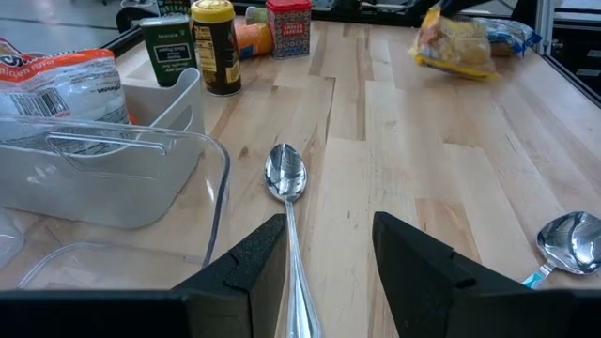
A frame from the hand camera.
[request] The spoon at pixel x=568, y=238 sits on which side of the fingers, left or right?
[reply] right
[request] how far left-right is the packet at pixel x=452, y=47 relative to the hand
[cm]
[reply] right: 20.6cm
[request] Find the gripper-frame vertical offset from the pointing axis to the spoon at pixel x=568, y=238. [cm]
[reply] down: 6.9cm
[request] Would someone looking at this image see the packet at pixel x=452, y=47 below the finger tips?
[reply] no
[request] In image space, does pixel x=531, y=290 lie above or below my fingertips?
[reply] below
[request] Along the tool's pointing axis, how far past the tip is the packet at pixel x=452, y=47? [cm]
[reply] 38.0cm
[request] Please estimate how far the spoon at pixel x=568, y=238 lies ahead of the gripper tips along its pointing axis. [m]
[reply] 0.100m
